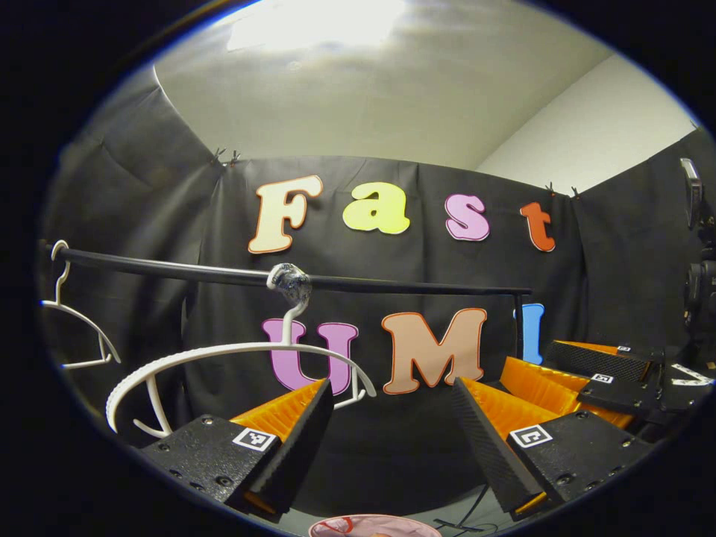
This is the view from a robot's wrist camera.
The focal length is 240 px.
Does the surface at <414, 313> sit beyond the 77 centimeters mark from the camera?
No
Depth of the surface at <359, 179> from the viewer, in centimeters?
79.6 centimeters
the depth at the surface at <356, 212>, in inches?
28.8 inches
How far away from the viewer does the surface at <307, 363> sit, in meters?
0.598 meters
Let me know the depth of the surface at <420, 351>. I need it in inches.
22.4 inches
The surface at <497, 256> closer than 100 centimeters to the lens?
Yes
